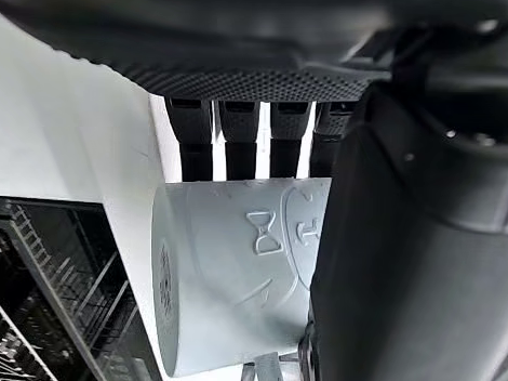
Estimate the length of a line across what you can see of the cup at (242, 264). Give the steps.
True size ≈ 6.2 cm
Opposite edges: (239, 181), (247, 362)
Apparent size = √((247 - 239)² + (362 - 181)²) = 181 px
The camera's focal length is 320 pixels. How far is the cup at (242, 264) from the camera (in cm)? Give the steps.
Depth = focal length × true size / apparent size = 320 × 6.2 / 181 = 11.0 cm
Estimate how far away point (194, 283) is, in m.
0.101
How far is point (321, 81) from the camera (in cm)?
7.5
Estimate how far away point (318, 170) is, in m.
0.143
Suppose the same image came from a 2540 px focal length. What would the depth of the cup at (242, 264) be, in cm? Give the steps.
Depth = focal length × true size / apparent size = 2540 × 6.2 / 181 = 87.0 cm
